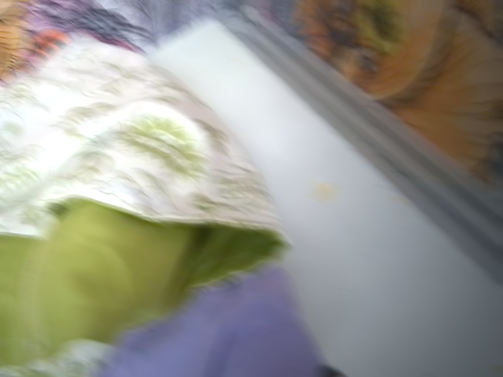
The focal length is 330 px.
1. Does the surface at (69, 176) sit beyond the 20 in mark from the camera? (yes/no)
no
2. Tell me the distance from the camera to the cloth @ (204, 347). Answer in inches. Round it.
8 in
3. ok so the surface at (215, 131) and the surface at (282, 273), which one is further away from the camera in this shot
the surface at (215, 131)
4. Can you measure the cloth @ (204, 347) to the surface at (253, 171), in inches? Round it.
6 in
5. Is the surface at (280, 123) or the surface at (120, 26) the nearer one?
the surface at (280, 123)
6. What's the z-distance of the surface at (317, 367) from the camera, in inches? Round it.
8 in
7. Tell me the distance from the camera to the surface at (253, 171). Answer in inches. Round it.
11 in
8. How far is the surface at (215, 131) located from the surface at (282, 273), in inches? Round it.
5 in
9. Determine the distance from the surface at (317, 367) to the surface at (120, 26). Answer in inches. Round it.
19 in
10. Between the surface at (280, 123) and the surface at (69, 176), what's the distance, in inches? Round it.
9 in
